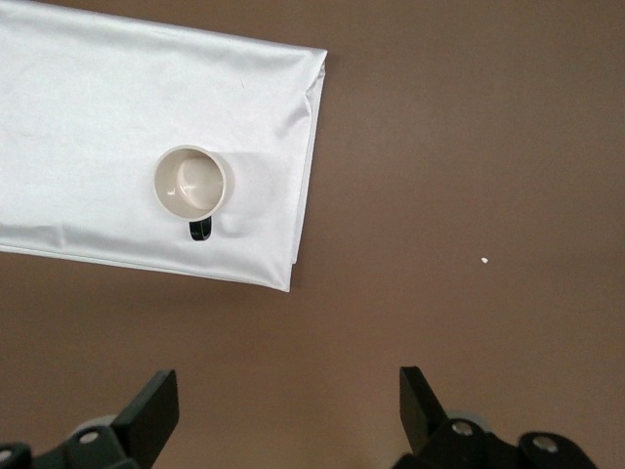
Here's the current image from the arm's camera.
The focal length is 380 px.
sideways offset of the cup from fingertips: 16.8 centimeters left
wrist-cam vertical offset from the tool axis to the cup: 10.1 centimeters up
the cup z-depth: 55.2 centimeters
